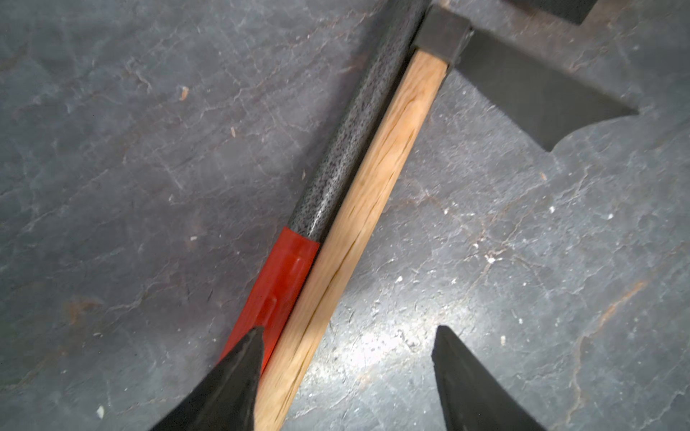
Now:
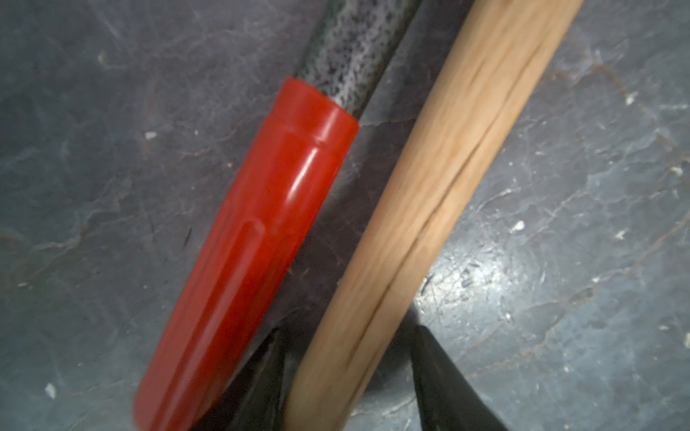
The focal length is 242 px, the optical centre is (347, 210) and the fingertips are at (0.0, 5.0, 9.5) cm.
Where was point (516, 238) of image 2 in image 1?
[399, 286]
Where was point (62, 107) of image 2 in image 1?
[143, 225]
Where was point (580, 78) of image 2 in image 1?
[420, 202]
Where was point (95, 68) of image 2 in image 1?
[166, 204]
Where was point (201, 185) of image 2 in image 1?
[220, 265]
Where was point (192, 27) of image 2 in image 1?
[222, 183]
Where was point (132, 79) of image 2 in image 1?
[186, 209]
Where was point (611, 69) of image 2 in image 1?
[434, 197]
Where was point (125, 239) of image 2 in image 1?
[170, 300]
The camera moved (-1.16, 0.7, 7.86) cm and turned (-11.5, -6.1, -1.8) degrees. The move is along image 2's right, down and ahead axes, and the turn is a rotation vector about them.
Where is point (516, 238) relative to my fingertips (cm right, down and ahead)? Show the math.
Same point in image 1: (399, 286)
Lens distortion: small
With the camera's turn undone = (399, 286) rotated by (11.5, 6.1, 1.8) degrees = (422, 238)
Shift in x = 422 − 516 = -94 px
Pixels from centre = 422 − 347 = 75 px
Depth = (focal length × move right − pixels from centre × move ahead) / shift = (242 × (-1.16) − 75 × 7.86) / (-94) = (-280.72 − 589.5) / (-94) = -870.22 / (-94) = 9.3 cm
Right of the camera = (x − centre x) × depth / focal length = (516 − 347) × 9.3 / 242 = 6.5 cm
Down from the camera = (y − centre y) × depth / focal length = (238 − 210) × 9.3 / 242 = 1.1 cm
Offset = (right, down, depth) − fingertips = (6.5, 1.1, 9.3) − (0.0, 5.0, 9.5) = (6.5, -3.9, -0.2) cm
Would the fingertips close on that exact spot? no
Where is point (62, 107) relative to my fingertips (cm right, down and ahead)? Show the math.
Same point in image 1: (143, 225)
Lens distortion: small
With the camera's turn undone = (143, 225) rotated by (11.5, 6.1, 1.8) degrees = (182, 171)
Shift in x = 182 − 62 = 120 px
Pixels from centre = 182 − 347 = -165 px
Depth = (focal length × move right − pixels from centre × move ahead) / shift = (242 × (-1.16) − (-165) × 7.86) / 120 = (-280.72 − (-1296.9)) / 120 = 1016.18 / 120 = 8.5 cm
Right of the camera ≈ -10.1 cm
Down from the camera ≈ -3.4 cm
Offset = (right, down, depth) − fingertips = (-10.1, -3.4, 8.5) − (0.0, 5.0, 9.5) = (-10.1, -8.4, -1.0) cm
Would the fingertips close on that exact spot? no
